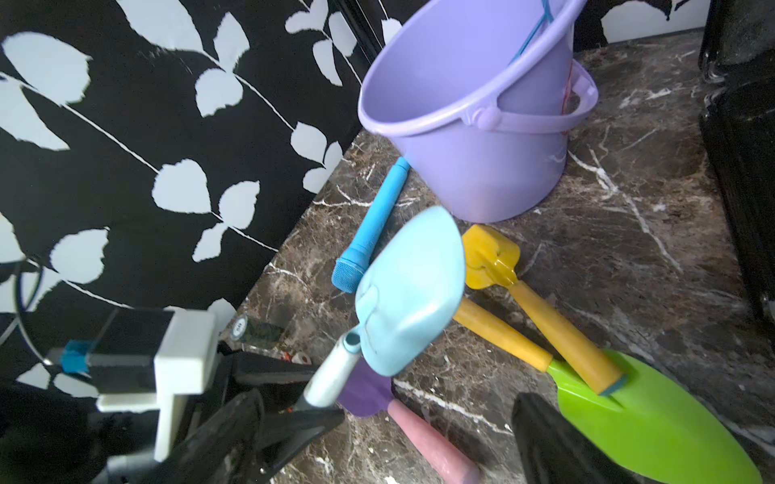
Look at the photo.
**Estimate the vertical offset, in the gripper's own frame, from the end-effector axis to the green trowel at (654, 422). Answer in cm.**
10.0 down

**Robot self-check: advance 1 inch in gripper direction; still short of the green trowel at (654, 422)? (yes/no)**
yes

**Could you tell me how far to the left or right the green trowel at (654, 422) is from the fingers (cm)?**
19.0 right

